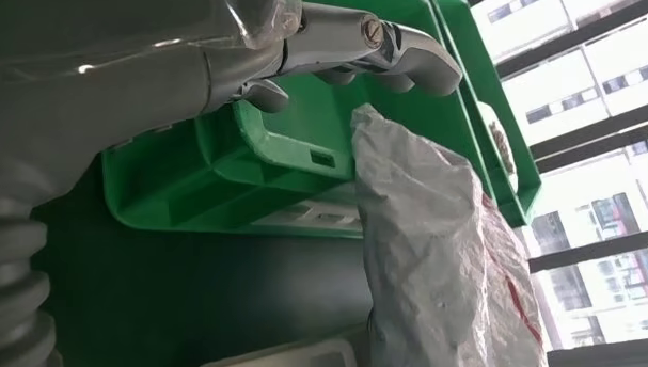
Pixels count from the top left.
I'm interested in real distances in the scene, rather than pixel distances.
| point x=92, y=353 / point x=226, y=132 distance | 0.124 meters |
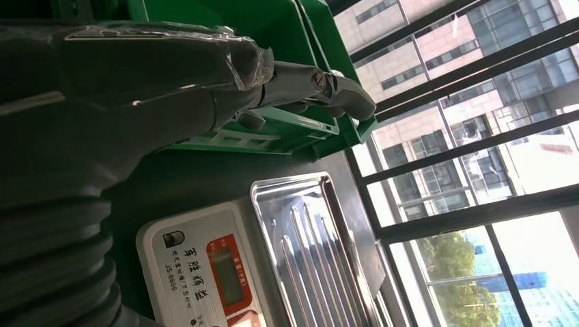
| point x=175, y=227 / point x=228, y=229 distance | 0.048 meters |
